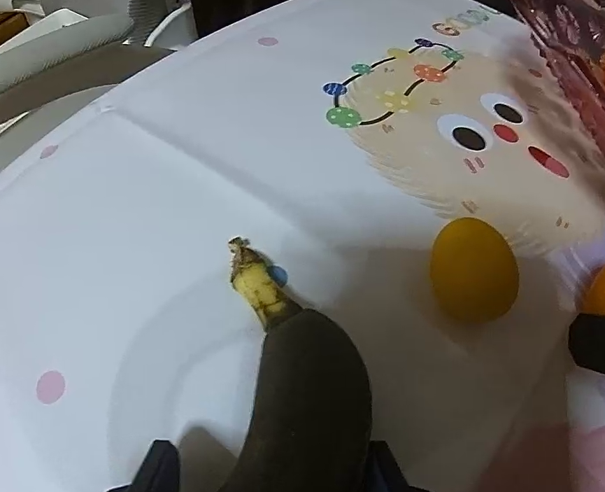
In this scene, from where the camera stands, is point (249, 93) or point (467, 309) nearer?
point (467, 309)

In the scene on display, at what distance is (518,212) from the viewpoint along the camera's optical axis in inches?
7.05

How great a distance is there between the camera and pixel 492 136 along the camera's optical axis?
21.0 centimetres

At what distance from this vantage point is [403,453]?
119 millimetres

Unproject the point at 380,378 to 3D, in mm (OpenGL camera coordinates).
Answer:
(26, -42, -134)

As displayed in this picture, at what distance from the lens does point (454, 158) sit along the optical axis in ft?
0.645

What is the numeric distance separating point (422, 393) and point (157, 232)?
0.118m

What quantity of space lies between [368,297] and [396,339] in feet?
0.059

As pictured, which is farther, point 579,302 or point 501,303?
point 579,302

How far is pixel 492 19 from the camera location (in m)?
0.313

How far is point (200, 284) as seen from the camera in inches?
6.05

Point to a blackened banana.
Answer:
[294, 450]

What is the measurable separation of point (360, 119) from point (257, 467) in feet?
0.559

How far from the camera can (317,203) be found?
17.7cm

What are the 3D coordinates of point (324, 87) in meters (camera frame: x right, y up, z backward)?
(0.013, 0.088, -0.227)

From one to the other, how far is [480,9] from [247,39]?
0.219m

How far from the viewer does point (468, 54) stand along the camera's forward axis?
10.41 inches

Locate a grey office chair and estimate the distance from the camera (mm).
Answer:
[21,73], 246 mm
